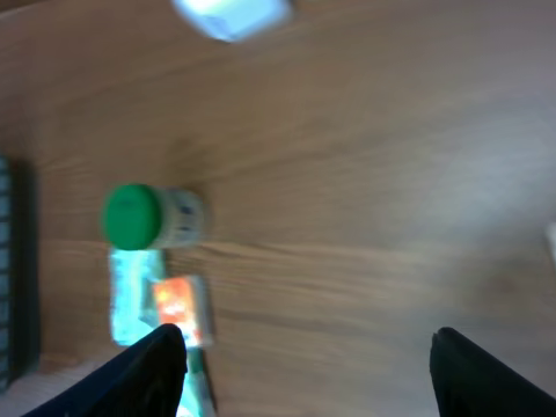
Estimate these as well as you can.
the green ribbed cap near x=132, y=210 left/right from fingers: left by 171 mm
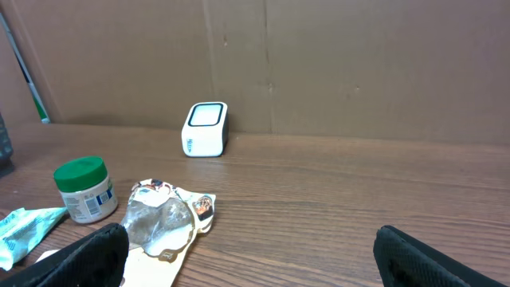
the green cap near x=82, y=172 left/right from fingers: left by 249 mm
